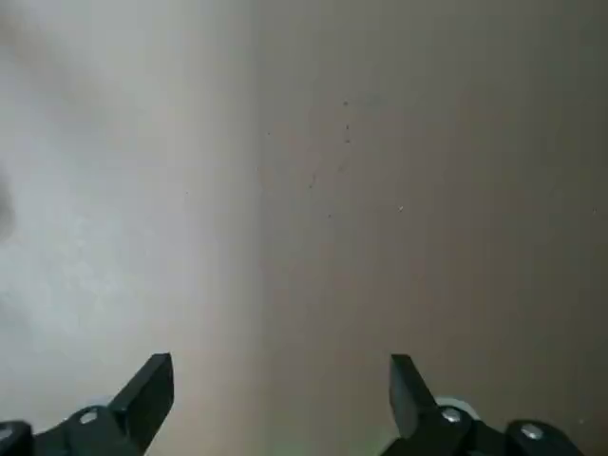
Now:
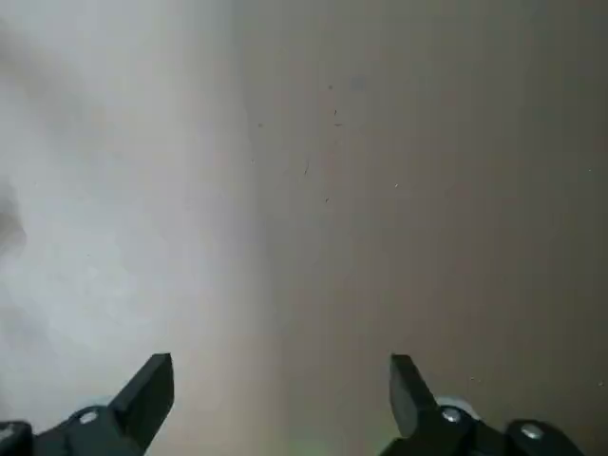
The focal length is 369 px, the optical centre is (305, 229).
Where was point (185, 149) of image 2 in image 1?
[189, 152]
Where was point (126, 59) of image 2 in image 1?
[136, 55]
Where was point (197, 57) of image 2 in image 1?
[209, 60]
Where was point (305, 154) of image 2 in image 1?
[311, 168]
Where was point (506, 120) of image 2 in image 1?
[516, 151]
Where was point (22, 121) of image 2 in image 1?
[22, 108]
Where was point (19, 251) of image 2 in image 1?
[9, 241]
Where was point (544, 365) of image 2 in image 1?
[530, 396]
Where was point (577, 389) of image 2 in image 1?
[559, 421]
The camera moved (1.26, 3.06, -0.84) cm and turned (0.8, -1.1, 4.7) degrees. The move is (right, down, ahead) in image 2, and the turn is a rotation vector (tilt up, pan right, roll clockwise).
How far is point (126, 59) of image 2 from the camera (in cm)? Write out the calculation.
Same point in image 1: (136, 55)
Lens distortion: small
With the camera's turn undone = (136, 55) rotated by (-0.8, 1.1, -4.7) degrees = (132, 77)
Shift in y = 77 - 59 = 18 px
Pixels from centre = 77 - 229 = -152 px
Depth = (focal length * move down - pixels from centre * move ahead) / shift = (369 * 3.06 - (-152) * (-0.84)) / 18 = (1129.14 - 127.68) / 18 = 1001.46 / 18 = 55.6 cm
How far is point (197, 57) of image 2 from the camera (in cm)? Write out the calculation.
Same point in image 1: (209, 60)
Lens distortion: small
With the camera's turn undone = (209, 60) rotated by (-0.8, 1.1, -4.7) degrees = (204, 75)
Shift in y = 75 - 57 = 18 px
Pixels from centre = 75 - 229 = -154 px
Depth = (focal length * move down - pixels from centre * move ahead) / shift = (369 * 3.06 - (-154) * (-0.84)) / 18 = (1129.14 - 129.36) / 18 = 999.78 / 18 = 55.5 cm
